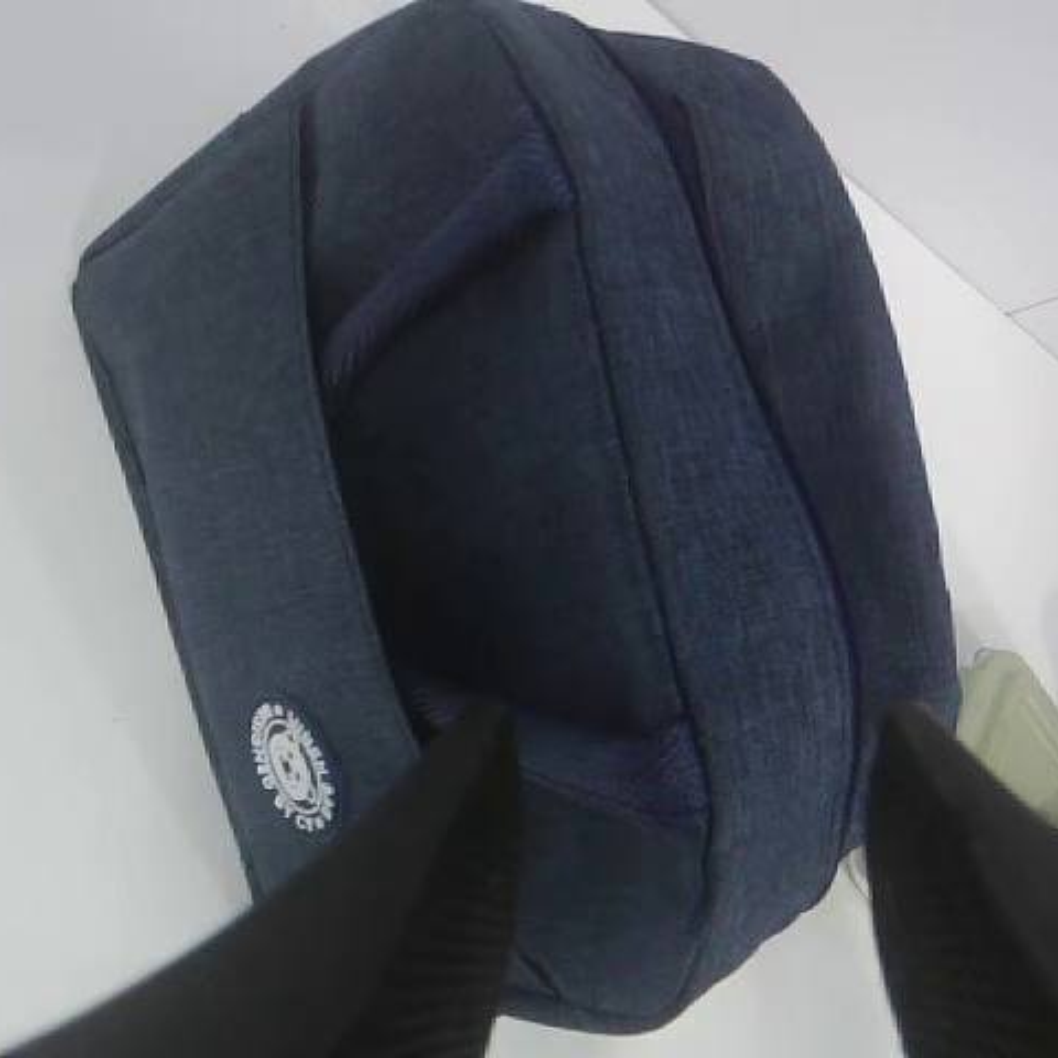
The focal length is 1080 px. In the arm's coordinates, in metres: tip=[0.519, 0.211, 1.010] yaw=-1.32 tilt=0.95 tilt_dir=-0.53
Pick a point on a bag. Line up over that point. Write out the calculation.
Bag: at (547, 488)
Where the gripper would land: (38, 772)
Error right in the picture ≈ 0.032 m
Error up in the picture ≈ 0.053 m
Picture right, in the arm's axes = (cos(yaw), sin(yaw)) = (cos(-1.32), sin(-1.32)) = (0.248, -0.969)
Picture up, in the arm's axes = (-sin(yaw), cos(yaw)) = (0.969, 0.248)
Move = error right × picture right + error up × picture up = 0.032 × (0.248, -0.969) + 0.053 × (0.969, 0.248) = (0.059, -0.018) m
Target = tip + move = (0.519, 0.211) + (0.059, -0.018) = (0.578, 0.193) m
Distance to move = √(0.059² + (-0.018)²) = 0.062 m
Lined up before the move (within 0.02 m)? 0.062 ≥ 0.02, so no
